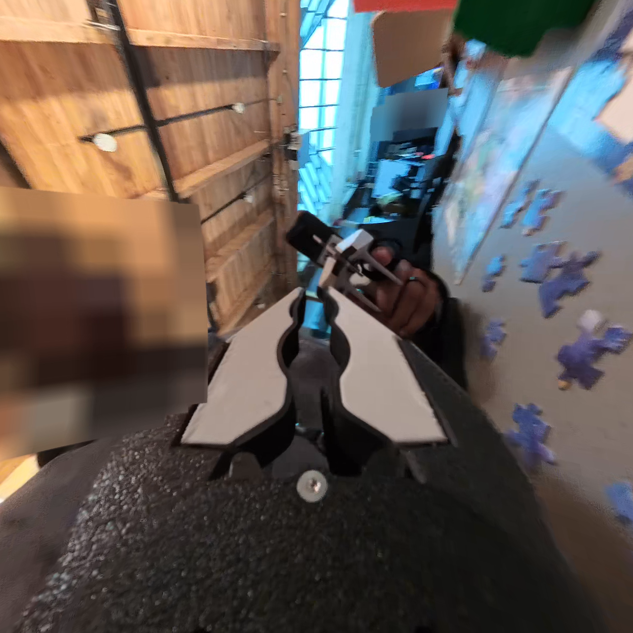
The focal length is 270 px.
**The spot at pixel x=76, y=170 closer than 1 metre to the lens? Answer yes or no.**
no

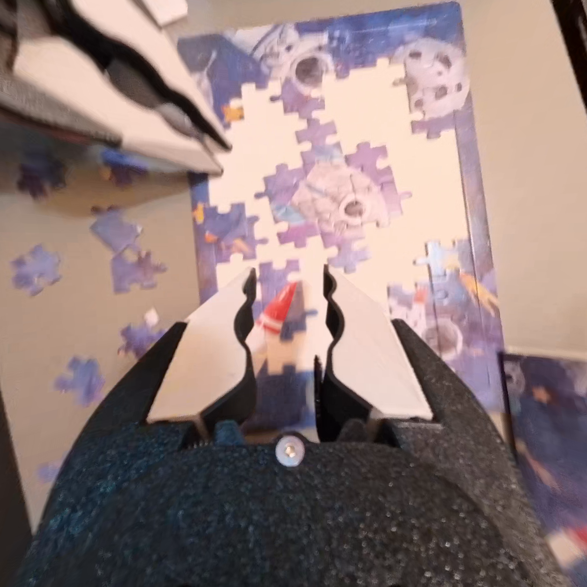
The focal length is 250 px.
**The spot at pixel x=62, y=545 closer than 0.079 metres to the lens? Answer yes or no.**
yes

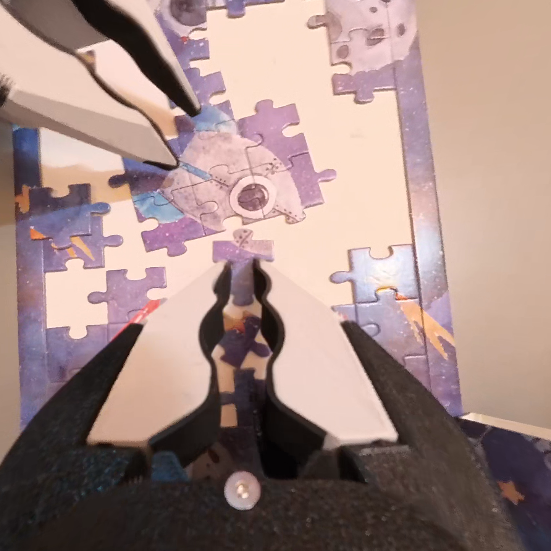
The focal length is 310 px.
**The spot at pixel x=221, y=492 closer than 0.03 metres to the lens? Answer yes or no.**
no

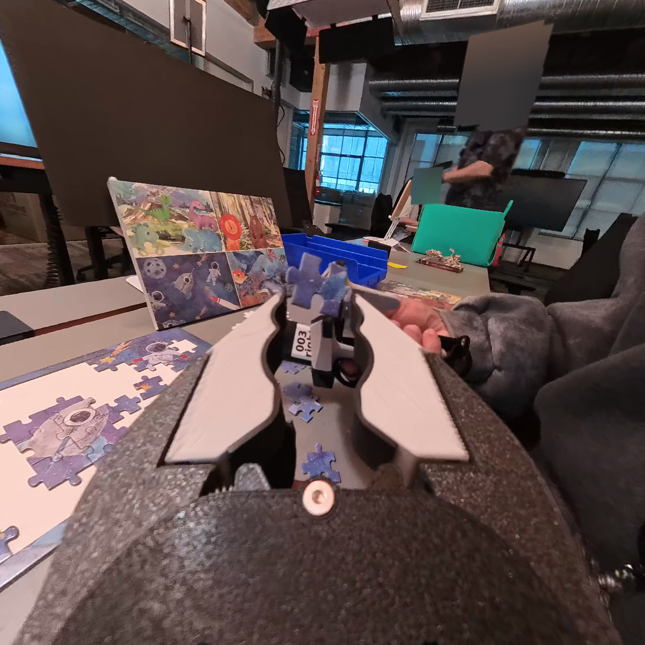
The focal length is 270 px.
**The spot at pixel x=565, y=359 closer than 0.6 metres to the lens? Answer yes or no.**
yes

